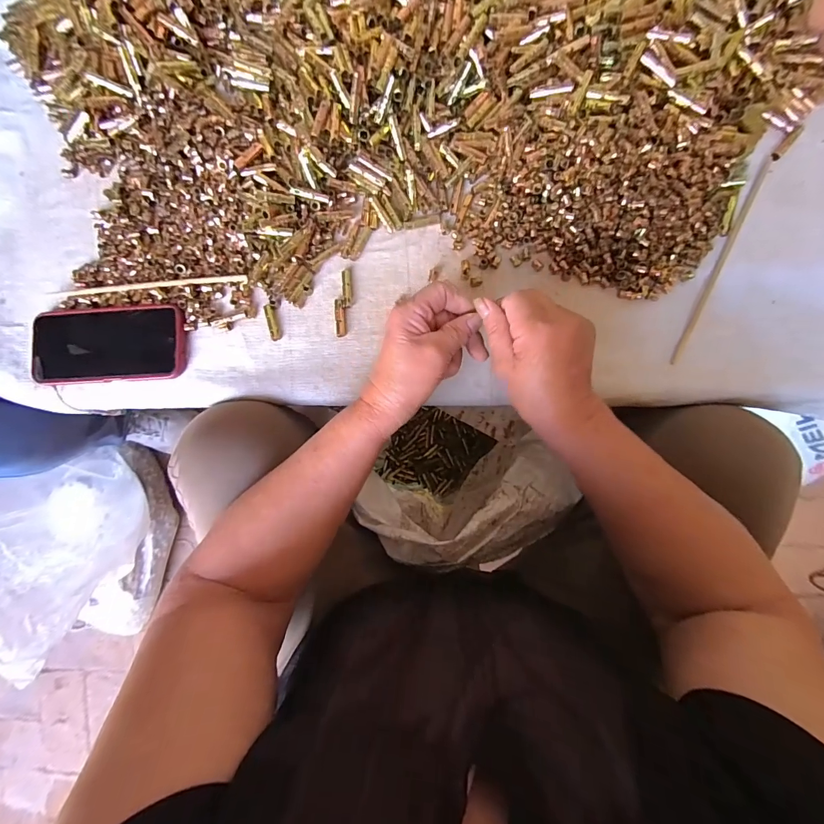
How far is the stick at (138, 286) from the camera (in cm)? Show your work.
Edges: (51, 294), (248, 278)
Real size across the line of sight ≈ 21.4 cm
Apparent size = √((248 − 51)² + (294 − 278)²) = 198 px
Focal length ≈ 400 px
Distance = focal length × real size ÷ apparent size = 400 × 21.4 ÷ 198 = 43.2 cm
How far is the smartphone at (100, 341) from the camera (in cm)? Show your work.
Edges: (31, 348), (188, 341)
Real size across the line of sight ≈ 16.9 cm
Apparent size = √((188 − 31)² + (348 − 341)²) = 157 px
Distance = focal length × real size ÷ apparent size = 400 × 16.9 ÷ 157 = 43.1 cm
